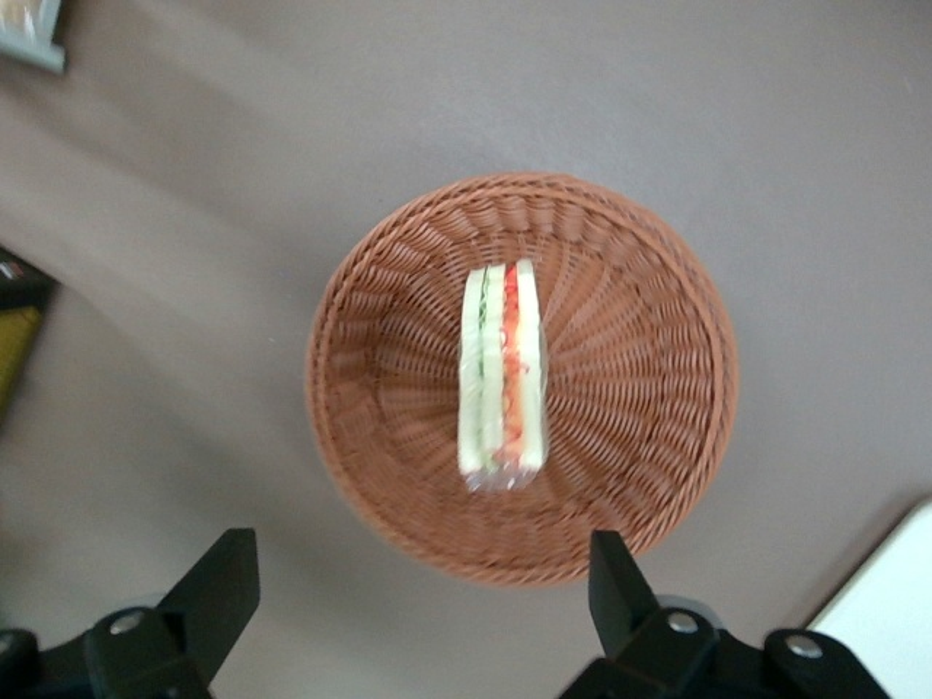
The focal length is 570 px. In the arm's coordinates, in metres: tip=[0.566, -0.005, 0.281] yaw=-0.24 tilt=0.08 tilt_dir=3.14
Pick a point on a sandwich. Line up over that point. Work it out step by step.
Sandwich: at (504, 377)
Spot straight below the gripper: (472, 388)
Error right in the picture ≈ 0.019 m
Error up in the picture ≈ 0.006 m
Picture right, in the arm's axes = (cos(yaw), sin(yaw)) = (cos(-0.24), sin(-0.24)) = (0.971, -0.238)
Picture up, in the arm's axes = (-sin(yaw), cos(yaw)) = (0.238, 0.971)
Move = error right × picture right + error up × picture up = 0.019 × (0.971, -0.238) + 0.006 × (0.238, 0.971) = (0.020, 0.001) m
New position = tip + move = (0.566, -0.005) + (0.020, 0.001) = (0.586, -0.004) m
Distance to move = √(0.020² + 0.001²) = 0.02002 m
Lined up before moving (within 0.02 m)? 0.02002 ≥ 0.02, so no
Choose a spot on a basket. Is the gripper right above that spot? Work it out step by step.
Basket: at (640, 366)
Spot straight below the gripper: (472, 388)
Error right in the picture ≈ 0.117 m
Error up in the picture ≈ -0.003 m
Picture right, in the arm's axes = (cos(yaw), sin(yaw)) = (cos(-0.24), sin(-0.24)) = (0.971, -0.238)
Picture up, in the arm's axes = (-sin(yaw), cos(yaw)) = (0.238, 0.971)
Move = error right × picture right + error up × picture up = 0.117 × (0.971, -0.238) + (-0.003) × (0.238, 0.971) = (0.113, -0.031) m
New position = tip + move = (0.566, -0.005) + (0.113, -0.031) = (0.679, -0.036) m
Distance to move = √(0.113² + (-0.031)²) = 0.117 m
Lined up (within 0.02 m)? 0.117 ≥ 0.02, so no
